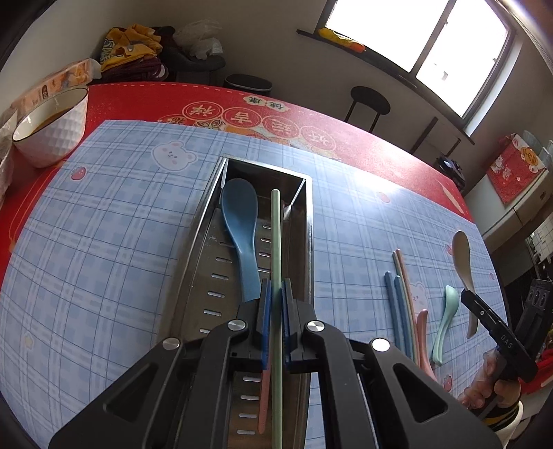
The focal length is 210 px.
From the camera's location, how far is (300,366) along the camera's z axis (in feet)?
0.206

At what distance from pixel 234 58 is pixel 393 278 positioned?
1.162 metres

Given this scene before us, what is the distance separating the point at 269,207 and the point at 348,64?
1.113m

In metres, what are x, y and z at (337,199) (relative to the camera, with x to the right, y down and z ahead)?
(0.083, -0.040, 0.274)

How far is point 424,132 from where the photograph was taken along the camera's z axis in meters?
1.088

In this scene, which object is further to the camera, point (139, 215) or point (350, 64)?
point (350, 64)

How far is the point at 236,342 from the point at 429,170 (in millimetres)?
696

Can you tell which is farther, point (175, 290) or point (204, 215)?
point (204, 215)

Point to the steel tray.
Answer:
(207,221)

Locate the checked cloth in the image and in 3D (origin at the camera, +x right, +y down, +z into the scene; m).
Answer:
[103,225], at (-0.168, -0.005, 0.159)

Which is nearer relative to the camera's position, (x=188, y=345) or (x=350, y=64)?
(x=188, y=345)

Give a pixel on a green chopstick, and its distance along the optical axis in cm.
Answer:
[275, 242], 13.2 cm

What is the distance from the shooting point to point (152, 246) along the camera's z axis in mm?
167

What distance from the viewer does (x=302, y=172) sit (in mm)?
284

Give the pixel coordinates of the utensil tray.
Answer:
(207, 238)

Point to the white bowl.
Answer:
(55, 128)

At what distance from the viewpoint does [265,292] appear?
0.103 m

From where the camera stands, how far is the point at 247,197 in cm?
20.5

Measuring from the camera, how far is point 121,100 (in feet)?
0.943

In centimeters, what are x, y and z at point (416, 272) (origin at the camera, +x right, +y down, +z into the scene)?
(19.6, 5.9, 24.4)

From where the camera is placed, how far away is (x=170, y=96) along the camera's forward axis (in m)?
0.328

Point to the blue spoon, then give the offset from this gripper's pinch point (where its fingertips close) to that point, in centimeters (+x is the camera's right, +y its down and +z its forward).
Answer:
[240, 221], offset (-3.2, -4.2, 6.4)

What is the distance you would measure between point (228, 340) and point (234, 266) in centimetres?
11.5
